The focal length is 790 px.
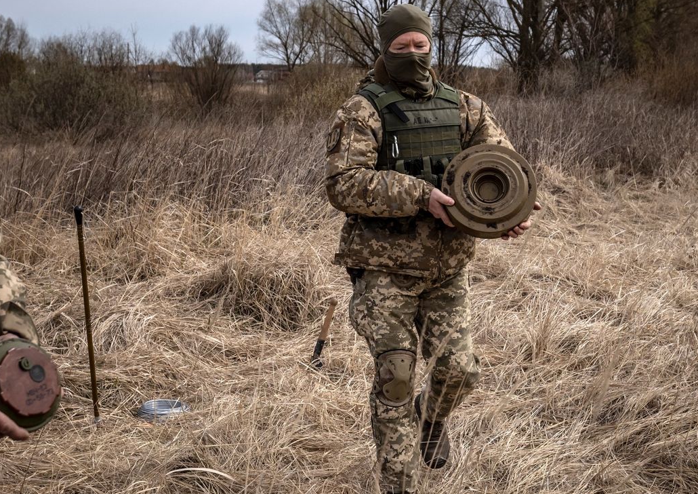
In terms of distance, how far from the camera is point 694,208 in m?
9.01

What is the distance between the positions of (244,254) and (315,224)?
1.65m

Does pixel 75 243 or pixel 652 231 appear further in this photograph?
pixel 652 231

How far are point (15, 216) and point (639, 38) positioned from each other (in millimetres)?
19096

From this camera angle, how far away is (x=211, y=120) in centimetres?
1172

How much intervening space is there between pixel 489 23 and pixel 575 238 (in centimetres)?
1383

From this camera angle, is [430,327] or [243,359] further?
[243,359]

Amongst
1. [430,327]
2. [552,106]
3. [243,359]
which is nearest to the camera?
[430,327]

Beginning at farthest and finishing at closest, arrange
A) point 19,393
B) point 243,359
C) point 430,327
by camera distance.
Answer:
point 243,359 > point 430,327 > point 19,393

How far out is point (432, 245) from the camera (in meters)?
3.05

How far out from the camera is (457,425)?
13.0 feet

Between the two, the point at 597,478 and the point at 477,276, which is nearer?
the point at 597,478

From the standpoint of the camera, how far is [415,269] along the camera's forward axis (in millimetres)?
3042

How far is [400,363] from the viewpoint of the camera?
295 centimetres

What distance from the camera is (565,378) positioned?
4.42 m

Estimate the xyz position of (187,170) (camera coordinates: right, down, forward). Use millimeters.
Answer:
(-1529, -723, 7651)

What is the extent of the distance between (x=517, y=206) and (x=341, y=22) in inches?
631

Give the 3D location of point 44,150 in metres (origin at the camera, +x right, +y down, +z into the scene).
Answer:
(-2.98, -0.94, 7.98)

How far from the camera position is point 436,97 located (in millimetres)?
3223

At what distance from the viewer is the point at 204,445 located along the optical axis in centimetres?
359

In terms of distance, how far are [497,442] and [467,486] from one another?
0.45 meters

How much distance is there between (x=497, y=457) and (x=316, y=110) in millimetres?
10582

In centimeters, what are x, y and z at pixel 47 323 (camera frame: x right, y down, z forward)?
(-196, 50, 527)
